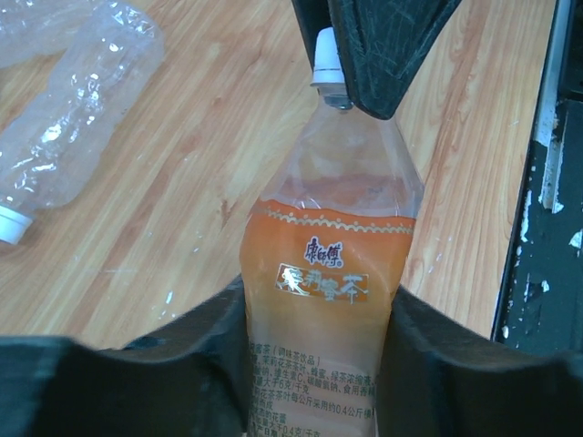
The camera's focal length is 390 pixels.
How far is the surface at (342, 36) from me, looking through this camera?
The camera is 10.2 centimetres from the surface at (342, 36).
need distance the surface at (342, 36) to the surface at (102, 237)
That's roughly 26.7 centimetres.
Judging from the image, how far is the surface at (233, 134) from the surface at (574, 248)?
They're about 27.2 centimetres apart.
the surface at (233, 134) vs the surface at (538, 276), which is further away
The surface at (233, 134).
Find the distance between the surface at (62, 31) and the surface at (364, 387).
My estimate is 42.9 centimetres.
